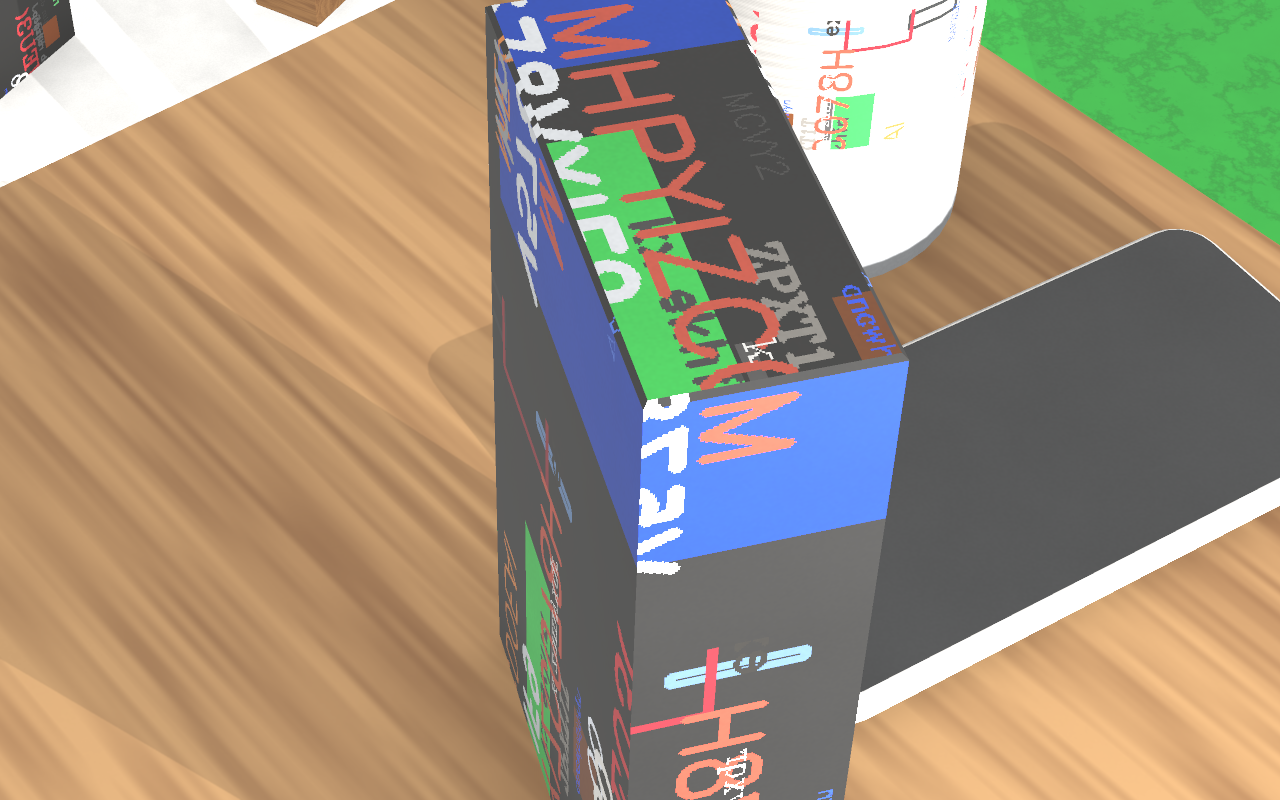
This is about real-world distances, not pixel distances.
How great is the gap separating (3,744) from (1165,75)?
210.0 cm

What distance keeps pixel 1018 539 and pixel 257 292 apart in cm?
17.6

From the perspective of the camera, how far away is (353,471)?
1.669 feet

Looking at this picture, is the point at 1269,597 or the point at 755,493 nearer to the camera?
the point at 755,493

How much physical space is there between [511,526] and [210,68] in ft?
2.628

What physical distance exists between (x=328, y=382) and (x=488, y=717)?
9.5 centimetres

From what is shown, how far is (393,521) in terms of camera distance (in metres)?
0.500

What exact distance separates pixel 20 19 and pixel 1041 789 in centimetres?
83.5

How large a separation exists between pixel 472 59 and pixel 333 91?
0.116ft

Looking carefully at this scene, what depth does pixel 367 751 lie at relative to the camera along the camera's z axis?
0.461 m

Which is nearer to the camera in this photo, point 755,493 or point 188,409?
point 755,493

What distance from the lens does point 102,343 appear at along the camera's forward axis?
0.533 m

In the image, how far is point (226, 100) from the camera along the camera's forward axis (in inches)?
23.23

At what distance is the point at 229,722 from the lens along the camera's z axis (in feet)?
1.523

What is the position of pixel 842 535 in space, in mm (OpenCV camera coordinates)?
(28, 19, 344)

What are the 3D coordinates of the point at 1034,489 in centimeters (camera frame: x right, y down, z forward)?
(7.9, 1.8, 49.9)

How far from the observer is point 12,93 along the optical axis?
1180 millimetres

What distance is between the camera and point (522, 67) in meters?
0.360

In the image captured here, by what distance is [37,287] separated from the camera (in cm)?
54.4

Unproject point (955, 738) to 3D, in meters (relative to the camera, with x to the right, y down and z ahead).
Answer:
(0.059, 0.064, 0.466)

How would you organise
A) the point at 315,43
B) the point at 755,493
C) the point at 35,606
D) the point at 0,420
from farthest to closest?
the point at 315,43 → the point at 0,420 → the point at 35,606 → the point at 755,493

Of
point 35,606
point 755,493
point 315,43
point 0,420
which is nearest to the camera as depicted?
point 755,493

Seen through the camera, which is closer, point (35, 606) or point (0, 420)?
point (35, 606)
